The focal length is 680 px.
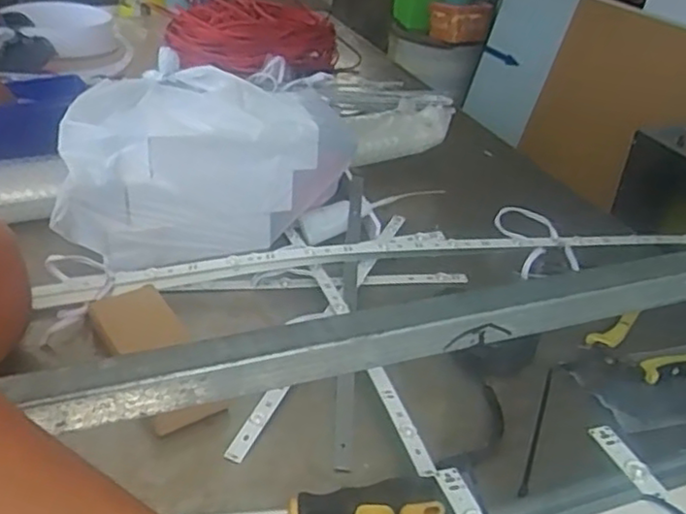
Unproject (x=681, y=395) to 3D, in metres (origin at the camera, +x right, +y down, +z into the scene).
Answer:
(0.273, 0.111, 0.550)

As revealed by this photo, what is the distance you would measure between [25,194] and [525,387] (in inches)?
21.12

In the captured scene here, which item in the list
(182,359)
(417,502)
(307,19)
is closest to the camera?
(182,359)

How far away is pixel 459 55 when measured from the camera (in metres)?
2.396

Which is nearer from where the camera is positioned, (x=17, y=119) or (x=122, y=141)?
(x=122, y=141)

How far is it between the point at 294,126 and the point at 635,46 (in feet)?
4.811

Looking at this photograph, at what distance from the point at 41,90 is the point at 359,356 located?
679 mm

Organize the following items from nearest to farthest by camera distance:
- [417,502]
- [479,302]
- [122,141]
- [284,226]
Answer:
[479,302], [417,502], [122,141], [284,226]

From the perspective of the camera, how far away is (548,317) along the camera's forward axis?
330mm

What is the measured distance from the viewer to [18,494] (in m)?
0.185

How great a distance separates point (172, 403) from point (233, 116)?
1.368 ft

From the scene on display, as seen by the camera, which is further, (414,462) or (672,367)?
(672,367)

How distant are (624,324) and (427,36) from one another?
2.025m

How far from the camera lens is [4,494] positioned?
184 millimetres

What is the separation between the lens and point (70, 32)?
1211mm

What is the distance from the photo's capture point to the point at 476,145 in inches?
38.46

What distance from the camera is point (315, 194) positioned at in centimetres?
73.6

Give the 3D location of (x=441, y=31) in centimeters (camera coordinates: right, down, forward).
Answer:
(35.0, -79.8, 240.5)

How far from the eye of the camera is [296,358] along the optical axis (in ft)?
0.949

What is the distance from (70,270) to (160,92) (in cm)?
20.7

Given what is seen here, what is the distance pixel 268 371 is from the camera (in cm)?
28.7

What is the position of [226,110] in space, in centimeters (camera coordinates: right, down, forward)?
(-11.1, -14.0, 64.8)

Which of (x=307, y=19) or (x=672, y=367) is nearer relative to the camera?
(x=672, y=367)
